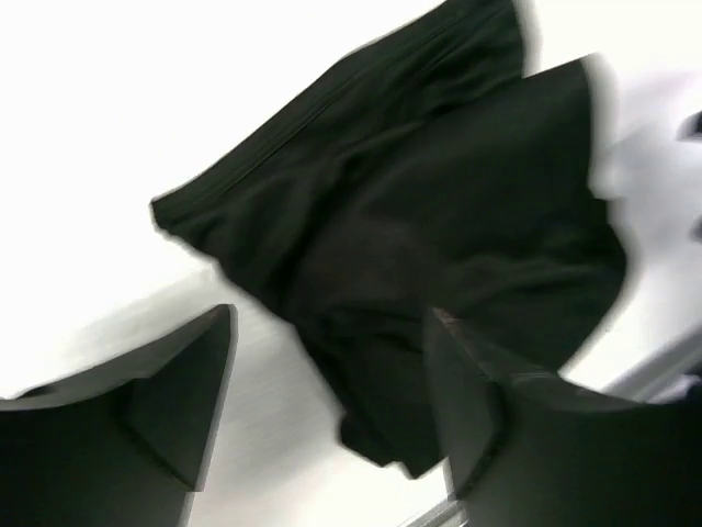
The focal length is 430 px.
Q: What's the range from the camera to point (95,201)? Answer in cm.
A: I'd estimate 19.3 cm.
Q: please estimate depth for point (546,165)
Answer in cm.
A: Close to 25.3 cm.
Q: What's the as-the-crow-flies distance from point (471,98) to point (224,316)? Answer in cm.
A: Approximately 19.5 cm.
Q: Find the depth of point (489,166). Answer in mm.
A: It's 239 mm away.
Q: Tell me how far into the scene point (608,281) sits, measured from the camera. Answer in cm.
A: Roughly 29.0 cm.
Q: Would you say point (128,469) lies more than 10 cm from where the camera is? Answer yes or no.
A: no
